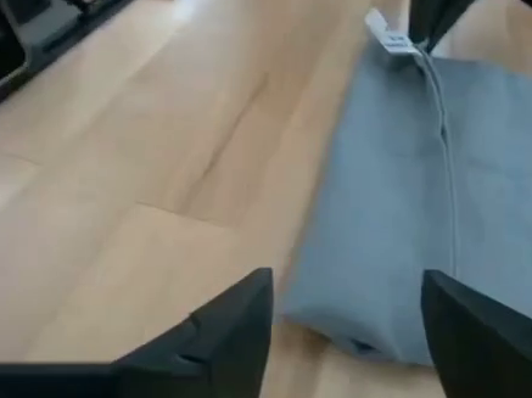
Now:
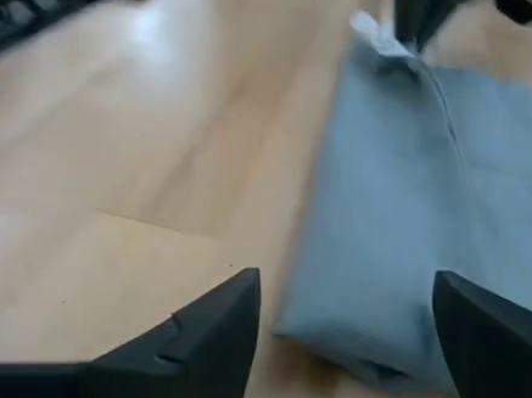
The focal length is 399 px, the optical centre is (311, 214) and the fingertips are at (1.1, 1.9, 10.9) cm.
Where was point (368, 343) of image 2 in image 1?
[351, 323]
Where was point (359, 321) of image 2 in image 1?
[346, 305]
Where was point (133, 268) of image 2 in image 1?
[168, 255]
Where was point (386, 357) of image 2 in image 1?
[364, 334]
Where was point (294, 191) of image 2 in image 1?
[305, 187]
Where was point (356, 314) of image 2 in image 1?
[344, 299]
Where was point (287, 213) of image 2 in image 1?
[298, 206]
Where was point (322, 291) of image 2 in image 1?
[320, 279]
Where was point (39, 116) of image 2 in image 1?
[93, 116]
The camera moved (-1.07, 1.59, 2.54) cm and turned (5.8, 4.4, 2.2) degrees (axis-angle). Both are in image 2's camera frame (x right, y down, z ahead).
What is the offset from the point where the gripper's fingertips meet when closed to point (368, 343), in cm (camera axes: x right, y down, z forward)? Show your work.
Same point in image 1: (351, 323)
Lens distortion: small
Corrected for the turn = (351, 323) rotated by (-5.8, -4.4, -2.2) degrees = (326, 366)
Disparity in x = 326 - 368 = -42 px
Pixels from centre = 326 - 311 = 15 px
Depth = (focal length * move right - pixels from centre * move ahead) / disparity = (399 * (-1.07) - 15 * 2.54) / (-42) = (-426.93 - 38.1) / (-42) = -465.03 / (-42) = 11.1 cm
Right of the camera = (x - centre x) * depth / focal length = (368 - 311) * 11.1 / 399 = 1.6 cm
Down from the camera = (y - centre y) * depth / focal length = (343 - 214) * 11.1 / 399 = 3.6 cm
From the fingertips = (right, down, depth) - fingertips = (1.6, 3.6, 11.1) - (1.1, 1.9, 10.9) = (0.5, 1.7, 0.2) cm
Would the fingertips close on that exact spot? maybe
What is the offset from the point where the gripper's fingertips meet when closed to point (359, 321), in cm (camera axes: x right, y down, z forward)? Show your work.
Same point in image 1: (346, 305)
Lens distortion: small
Corrected for the turn = (346, 305) rotated by (-5.8, -4.4, -2.2) degrees = (320, 347)
Disparity in x = 320 - 359 = -39 px
Pixels from centre = 320 - 311 = 9 px
Depth = (focal length * move right - pixels from centre * move ahead) / disparity = (399 * (-1.07) - 9 * 2.54) / (-39) = (-426.93 - 22.86) / (-39) = -449.79 / (-39) = 11.5 cm
Right of the camera = (x - centre x) * depth / focal length = (359 - 311) * 11.5 / 399 = 1.4 cm
Down from the camera = (y - centre y) * depth / focal length = (321 - 214) * 11.5 / 399 = 3.1 cm
From the fingertips = (right, down, depth) - fingertips = (1.4, 3.1, 11.5) - (1.1, 1.9, 10.9) = (0.3, 1.2, 0.6) cm
Would the fingertips close on that exact spot? maybe
